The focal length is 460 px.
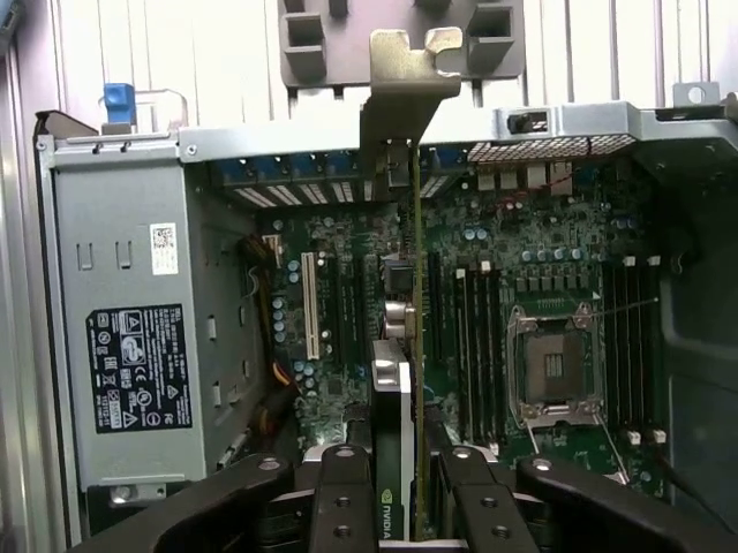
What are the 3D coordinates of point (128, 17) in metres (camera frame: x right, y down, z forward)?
(-0.208, -0.231, 0.391)

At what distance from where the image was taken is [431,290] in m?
0.373

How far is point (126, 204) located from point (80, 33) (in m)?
0.274

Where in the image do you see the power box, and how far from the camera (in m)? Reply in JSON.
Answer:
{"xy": [138, 334], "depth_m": 0.229}

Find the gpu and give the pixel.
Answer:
(398, 403)

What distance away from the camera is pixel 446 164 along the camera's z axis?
0.864 feet

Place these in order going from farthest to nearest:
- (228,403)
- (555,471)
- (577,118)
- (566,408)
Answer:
(566,408), (228,403), (577,118), (555,471)

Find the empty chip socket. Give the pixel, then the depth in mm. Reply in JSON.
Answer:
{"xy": [559, 363], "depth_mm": 374}

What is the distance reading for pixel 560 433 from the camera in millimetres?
378

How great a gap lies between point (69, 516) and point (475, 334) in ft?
0.959

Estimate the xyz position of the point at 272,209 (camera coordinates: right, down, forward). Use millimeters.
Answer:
(-78, -60, 371)

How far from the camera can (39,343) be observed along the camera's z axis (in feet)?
1.283

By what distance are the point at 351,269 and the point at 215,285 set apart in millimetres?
133

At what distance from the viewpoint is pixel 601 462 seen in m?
0.379

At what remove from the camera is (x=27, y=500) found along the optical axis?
389mm

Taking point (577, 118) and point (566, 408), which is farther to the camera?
point (566, 408)

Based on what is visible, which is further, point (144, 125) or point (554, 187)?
point (554, 187)

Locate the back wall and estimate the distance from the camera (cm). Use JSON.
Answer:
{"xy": [288, 138], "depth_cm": 22.3}

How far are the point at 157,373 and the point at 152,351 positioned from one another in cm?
1.1

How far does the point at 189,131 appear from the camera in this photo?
0.729 feet

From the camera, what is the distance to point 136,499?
234 millimetres
